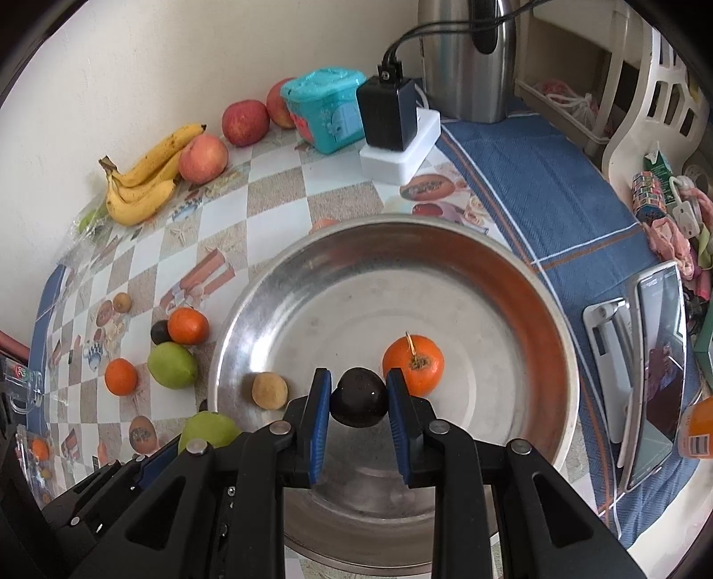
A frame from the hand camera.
How far off is the orange seen at [413, 364] from whoever took this picture?
1. 14.4 cm 2. 65.8 cm 3. 39.7 cm 4. 23.9 cm
1. 14.4 cm
Between the spot at pixel [159, 281] and the dark plum seen at [358, 397], which is further from where the shot was taken?
1. the dark plum seen at [358, 397] 2. the spot at pixel [159, 281]
2. the spot at pixel [159, 281]
Report the point-to-point distance between the dark plum seen at [358, 397] and the small brown fruit seen at [269, 391].
1. 4.7 cm 2. 8.2 cm 3. 2.7 cm
2. 8.2 cm
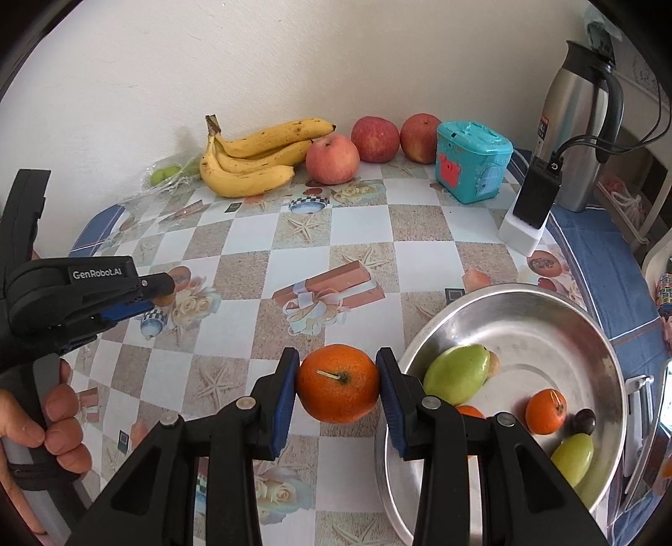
How far off is the spot at pixel [350, 472] from whoever took this picture?
1. 15.2 cm 2. 10.4 cm
1. 15.2 cm
Between the spot at pixel [446, 135] and the green mango seen at [456, 374], which is further from where the shot was taken?
1. the green mango seen at [456, 374] 2. the spot at pixel [446, 135]
2. the spot at pixel [446, 135]
Report the point-to-point distance between the black charger seen at [531, 210] and the steel bowl seen at [546, 319].
1. 20.5 cm 2. 11.3 cm
2. 11.3 cm
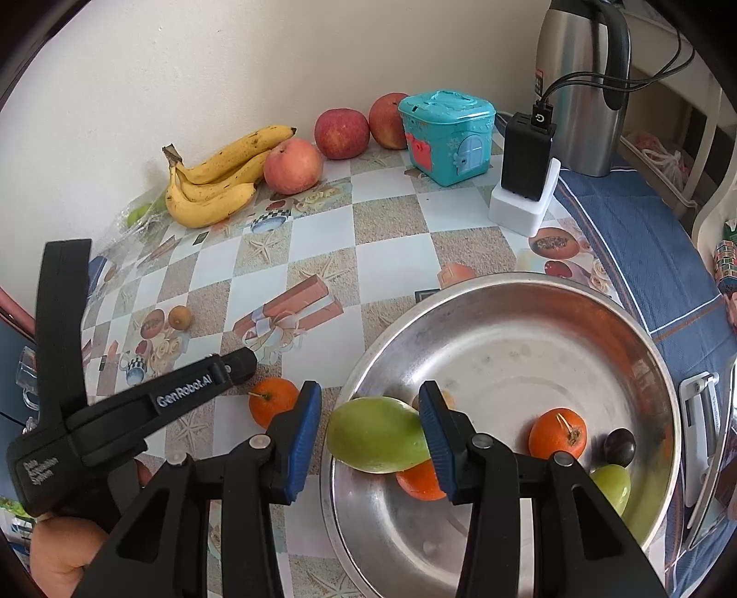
How far off is the green mango seen at [376, 435] from whoever took this picture?
1. 2.5 cm 2. 5.2 cm 3. 10.6 cm 4. 21.8 cm
3. 10.6 cm
Between the steel bowl seen at [530, 281] and the spot at pixel [231, 181], which is further from where the shot was taken?
1. the spot at pixel [231, 181] 2. the steel bowl seen at [530, 281]
1. the spot at pixel [231, 181]
Report the point-to-point distance between the green mango seen at [376, 435] and the teal box seen at [445, 138].
1. 24.3 cm 2. 43.6 cm 3. 13.5 cm
1. 24.3 cm
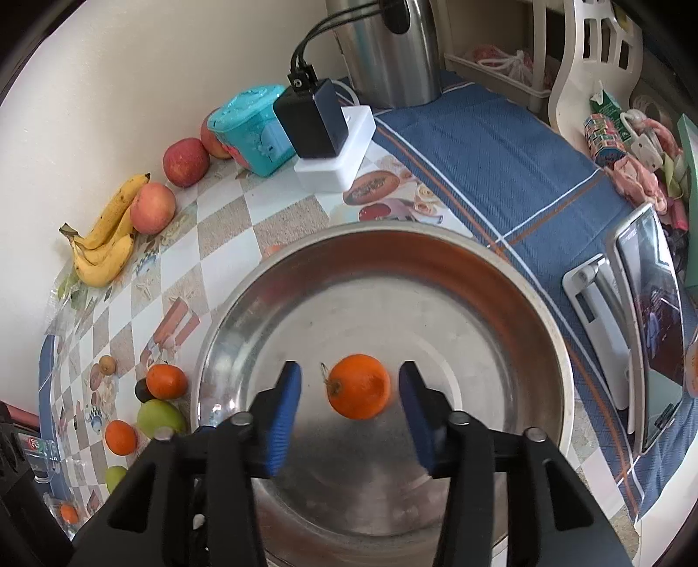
How far off is the steel bowl seen at [514, 279] from whoever took this picture?
1. 12.9 cm 2. 6.3 cm 3. 26.3 cm
1. 12.9 cm
Between the blue cloth seen at [501, 174] and the spot at pixel [460, 136], which is further from where the shot was taken?
1. the blue cloth seen at [501, 174] 2. the spot at pixel [460, 136]
2. the spot at pixel [460, 136]
Report the point-to-point distance between the blue cloth seen at [501, 174] and the steel bowl seen at [514, 279].
1. 13.0 cm 2. 6.8 cm
1. 13.0 cm
